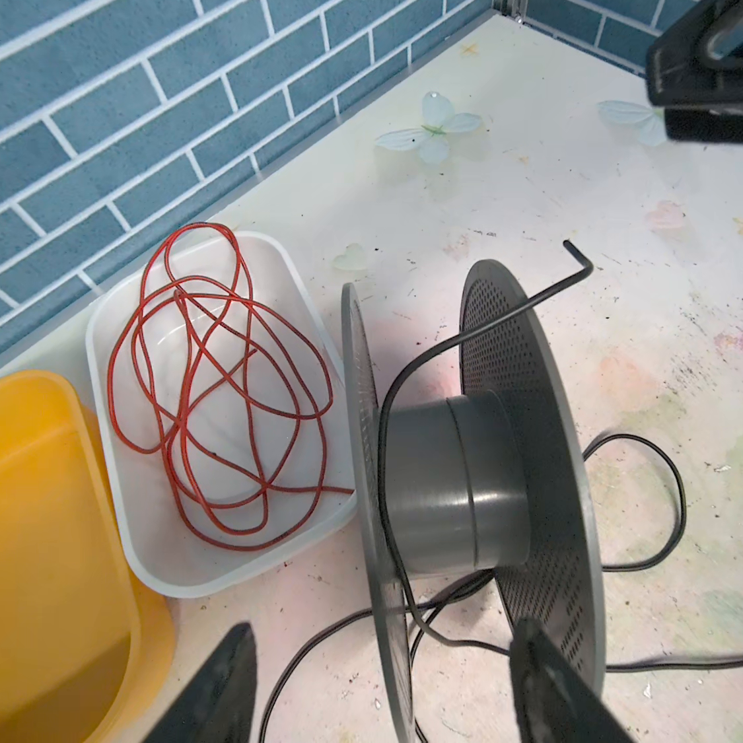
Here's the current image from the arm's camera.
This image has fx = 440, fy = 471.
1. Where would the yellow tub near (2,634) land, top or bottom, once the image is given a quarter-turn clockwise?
Top.
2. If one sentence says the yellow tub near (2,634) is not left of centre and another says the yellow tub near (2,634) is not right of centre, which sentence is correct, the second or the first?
The second.
